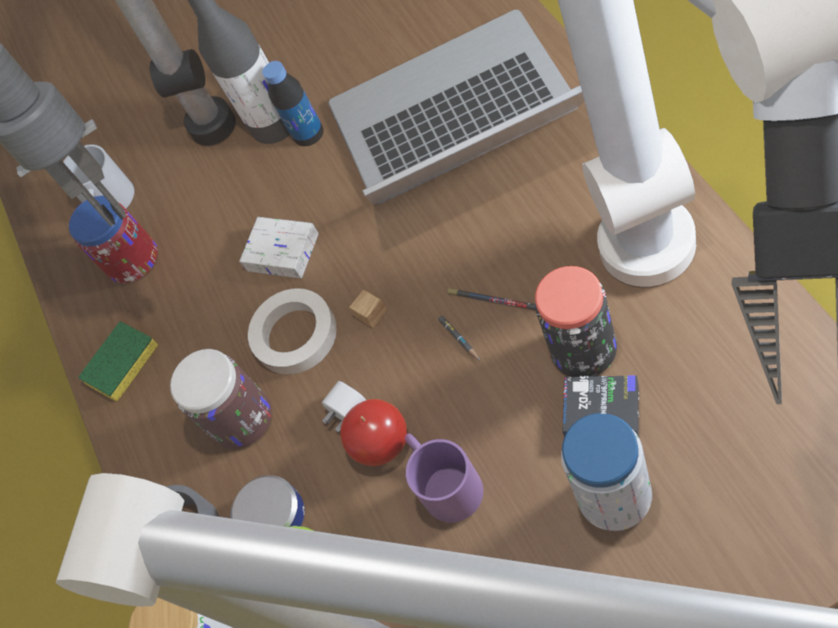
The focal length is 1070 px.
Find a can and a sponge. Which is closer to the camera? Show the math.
Can: pixel (268, 502), depth ~ 128.5 cm
Sponge: pixel (118, 361), depth ~ 145.9 cm
Depths: 128.5 < 145.9
Answer: can
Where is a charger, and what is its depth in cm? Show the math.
Position in the image: (340, 402)
Endpoints: (325, 424), (352, 389)
Size in the image = sqrt((352 - 325)**2 + (424 - 389)**2) = 44 px
True size ~ 5.5 cm
Depth = focal length * true size / size in the image = 1070 * 5.5 / 44 = 133.8 cm
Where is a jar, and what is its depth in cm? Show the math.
Position in the image: (114, 244)
Endpoints: (80, 205), (146, 271)
Size in the image = sqrt((146 - 80)**2 + (271 - 205)**2) = 93 px
True size ~ 13.0 cm
Depth = focal length * true size / size in the image = 1070 * 13.0 / 93 = 149.6 cm
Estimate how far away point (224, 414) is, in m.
1.286
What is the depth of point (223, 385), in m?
1.272
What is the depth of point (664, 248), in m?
1.309
